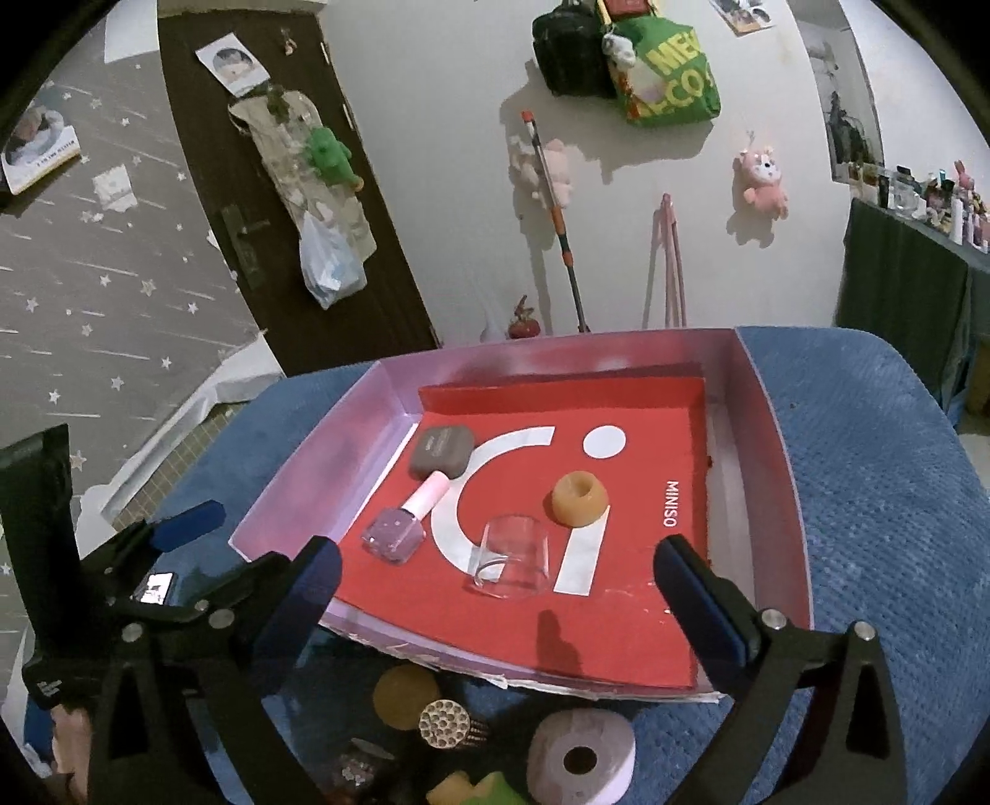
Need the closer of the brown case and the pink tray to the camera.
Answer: the pink tray
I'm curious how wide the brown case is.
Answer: 5.1 cm
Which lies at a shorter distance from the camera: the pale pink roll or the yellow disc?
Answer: the pale pink roll
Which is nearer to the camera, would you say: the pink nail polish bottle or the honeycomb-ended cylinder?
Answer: the honeycomb-ended cylinder
